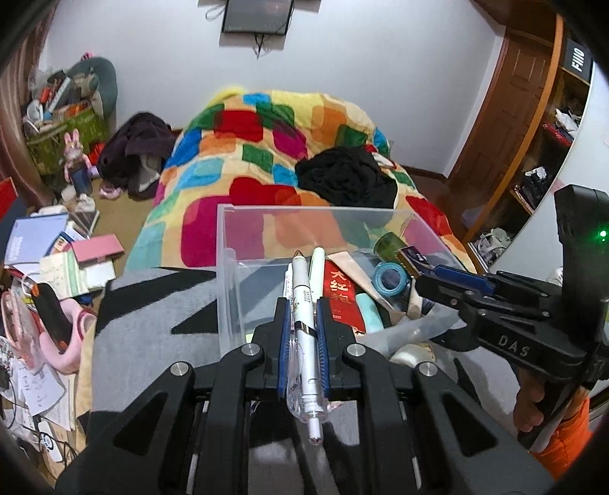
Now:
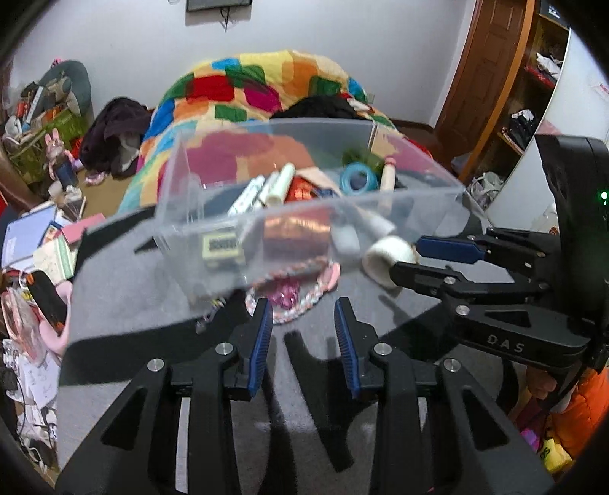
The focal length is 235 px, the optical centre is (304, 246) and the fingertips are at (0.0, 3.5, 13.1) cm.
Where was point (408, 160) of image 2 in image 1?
[434, 251]
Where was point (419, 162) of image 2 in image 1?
[443, 255]
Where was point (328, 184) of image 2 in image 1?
[358, 274]
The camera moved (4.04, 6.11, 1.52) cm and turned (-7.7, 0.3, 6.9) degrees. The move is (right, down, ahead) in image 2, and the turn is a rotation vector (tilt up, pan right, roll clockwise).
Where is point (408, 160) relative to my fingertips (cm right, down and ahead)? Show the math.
In image 1: (434, 251)
Lens distortion: too large to triangulate
Depth by eye ≈ 24.5 cm
Right of the camera ≈ 12.3 cm
Down from the camera ≈ -10.1 cm
Offset = (right, down, depth) − fingertips = (12.3, -10.1, 24.5) − (0.0, 3.5, 13.1) = (12.3, -13.6, 11.4) cm
Is that point where the fingertips would close? no
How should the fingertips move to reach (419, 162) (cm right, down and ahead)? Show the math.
In image 1: (443, 255)
Lens distortion: too large to triangulate
Depth by eye ≈ 23.0 cm
Right of the camera ≈ 12.9 cm
Down from the camera ≈ -9.4 cm
Offset = (right, down, depth) − fingertips = (12.9, -9.4, 23.0) − (0.0, 3.5, 13.1) = (12.9, -12.9, 9.9) cm
Is that point where the fingertips would close? no
